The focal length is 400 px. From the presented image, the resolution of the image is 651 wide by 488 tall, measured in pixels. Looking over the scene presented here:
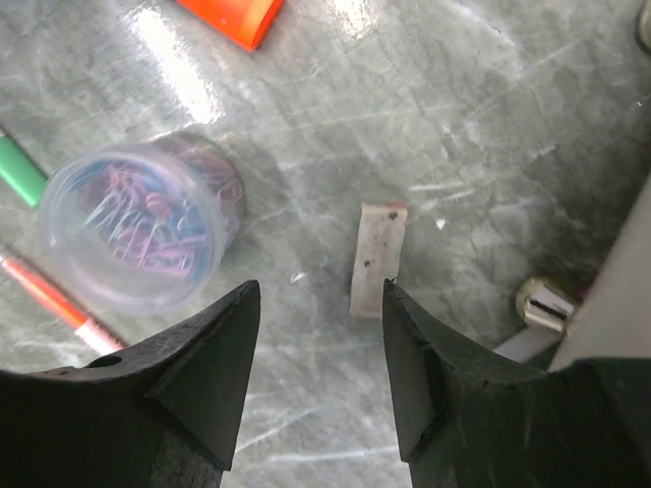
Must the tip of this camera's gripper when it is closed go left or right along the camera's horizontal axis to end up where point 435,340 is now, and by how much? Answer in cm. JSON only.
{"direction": "right", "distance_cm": 2.8}

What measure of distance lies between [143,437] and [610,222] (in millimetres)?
209

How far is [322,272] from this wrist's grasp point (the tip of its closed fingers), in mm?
47

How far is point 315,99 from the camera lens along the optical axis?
0.167m

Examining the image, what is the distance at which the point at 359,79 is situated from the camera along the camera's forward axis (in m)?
0.164

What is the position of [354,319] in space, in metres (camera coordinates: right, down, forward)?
(0.011, 0.040, 0.206)

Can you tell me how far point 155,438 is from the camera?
65 mm

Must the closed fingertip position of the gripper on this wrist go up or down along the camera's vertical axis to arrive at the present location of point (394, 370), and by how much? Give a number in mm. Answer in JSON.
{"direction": "down", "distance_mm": 19}

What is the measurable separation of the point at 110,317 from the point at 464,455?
0.197 meters

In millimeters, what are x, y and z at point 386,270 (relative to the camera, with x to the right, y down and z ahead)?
(25, 14, 193)

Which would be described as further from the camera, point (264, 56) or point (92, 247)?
point (264, 56)

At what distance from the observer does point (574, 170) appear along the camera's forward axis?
7.04 inches

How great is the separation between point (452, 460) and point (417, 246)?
0.131 m

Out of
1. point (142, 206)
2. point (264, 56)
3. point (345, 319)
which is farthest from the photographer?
point (345, 319)

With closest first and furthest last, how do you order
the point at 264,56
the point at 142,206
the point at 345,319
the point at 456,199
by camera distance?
the point at 142,206, the point at 264,56, the point at 456,199, the point at 345,319

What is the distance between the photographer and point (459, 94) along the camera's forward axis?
6.57 inches

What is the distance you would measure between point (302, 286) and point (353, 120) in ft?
0.271

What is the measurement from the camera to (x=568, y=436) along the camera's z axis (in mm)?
36

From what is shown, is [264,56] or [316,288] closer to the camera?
[264,56]

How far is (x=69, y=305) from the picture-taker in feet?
0.654

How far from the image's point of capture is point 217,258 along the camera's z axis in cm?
14.3

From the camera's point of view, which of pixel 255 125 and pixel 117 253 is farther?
pixel 255 125

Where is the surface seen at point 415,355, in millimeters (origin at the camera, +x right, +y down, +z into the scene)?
(18, 24, 86)

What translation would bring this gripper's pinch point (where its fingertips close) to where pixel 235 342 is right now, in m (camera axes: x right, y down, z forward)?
(-0.022, 0.010, -0.036)

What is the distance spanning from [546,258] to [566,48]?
0.308 feet

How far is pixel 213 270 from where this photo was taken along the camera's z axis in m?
0.145

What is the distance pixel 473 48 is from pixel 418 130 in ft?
0.125
